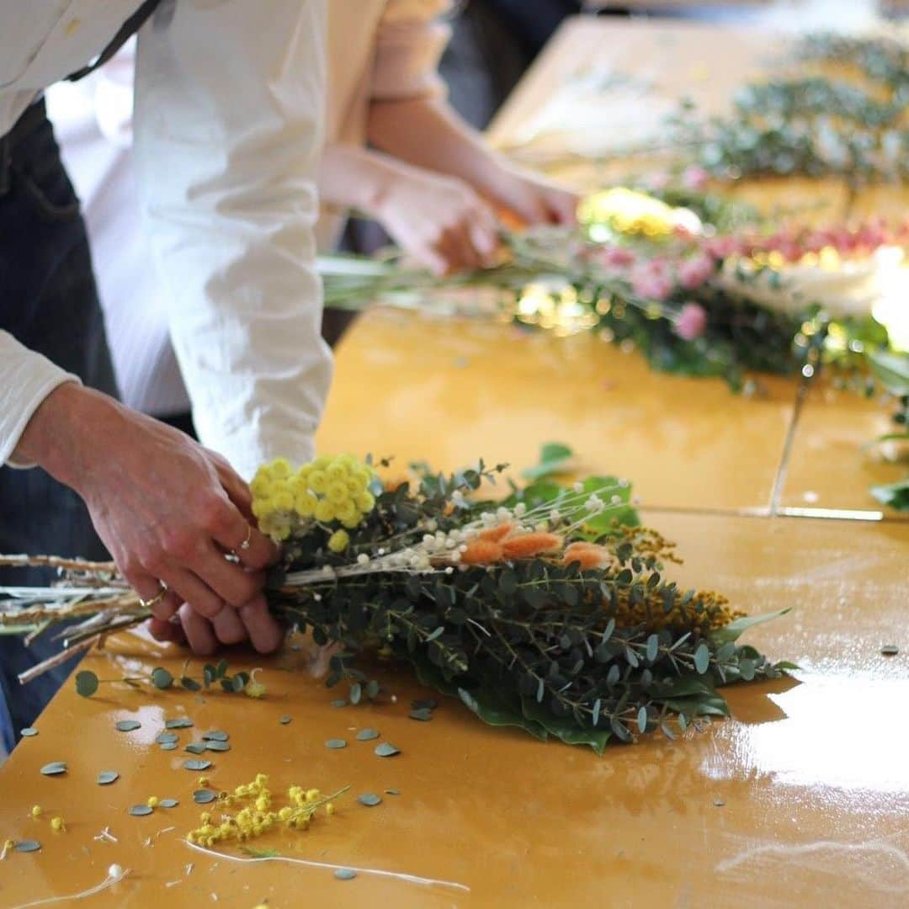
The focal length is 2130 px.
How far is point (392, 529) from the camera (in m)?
1.176
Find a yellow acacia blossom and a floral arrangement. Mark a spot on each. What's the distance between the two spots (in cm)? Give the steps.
Yellow acacia blossom: at (260, 811), depth: about 103.5 cm
Floral arrangement: at (667, 282), depth: about 162.3 cm
Gap across the image: about 39.9 cm
Depth gap = 162.3 - 103.5 = 58.8 cm
Distance = sqrt(gap across the image^2 + depth gap^2) = sqrt(39.9^2 + 58.8^2) = 71.1 cm
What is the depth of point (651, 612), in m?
1.132
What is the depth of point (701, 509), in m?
1.362
